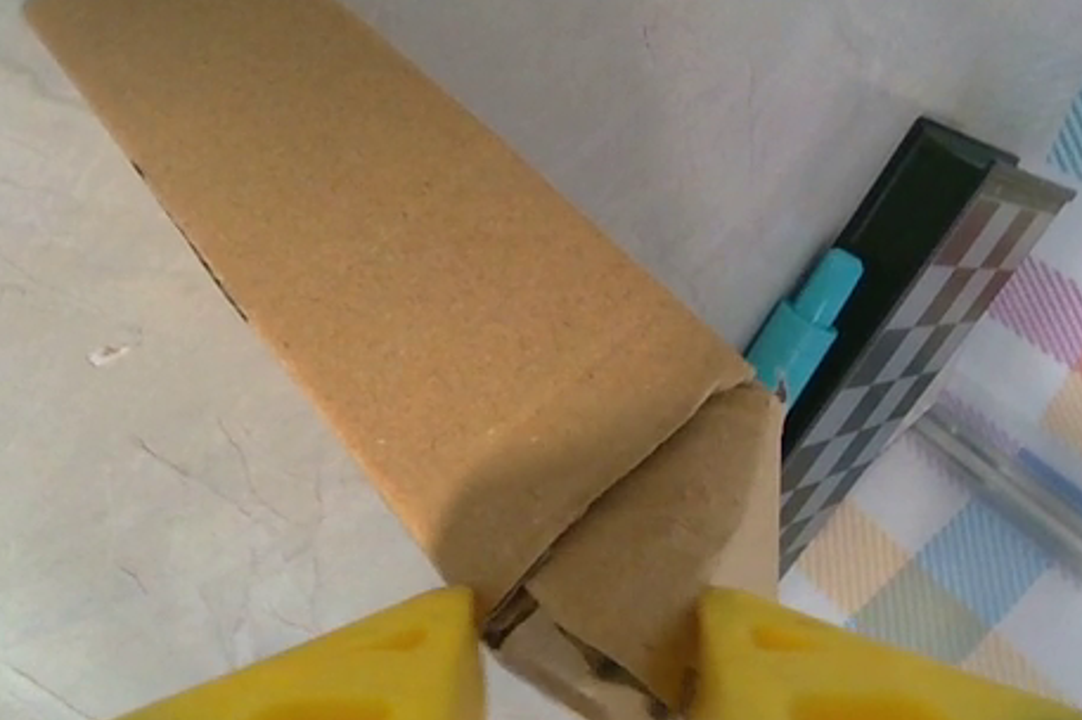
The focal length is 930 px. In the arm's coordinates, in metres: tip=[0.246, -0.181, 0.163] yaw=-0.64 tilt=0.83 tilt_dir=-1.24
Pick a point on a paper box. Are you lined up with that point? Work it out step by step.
Paper box: at (562, 434)
Going straight down, the gripper lands at: (586, 641)
Gap right in the image ≈ 0.010 m (measured in the arm's xy plane; from this camera angle, the point appears left of the landing spot)
Gap up in the image ≈ 0.010 m
Image right, in the arm's axes = (cos(yaw), sin(yaw)) = (cos(-0.64), sin(-0.64)) = (0.802, -0.597)
Image up, in the arm's axes = (-sin(yaw), cos(yaw)) = (0.597, 0.802)
Move = gap right × image right + gap up × image up = 0.010 × (0.802, -0.597) + 0.010 × (0.597, 0.802) = (0.014, 0.002) m
Goal = tip + move = (0.246, -0.181) + (0.014, 0.002) = (0.260, -0.179) m
Length of the move = √(0.014² + 0.002²) = 0.014 m
Lined up (within 0.02 m)? 0.014 < 0.02, so yes
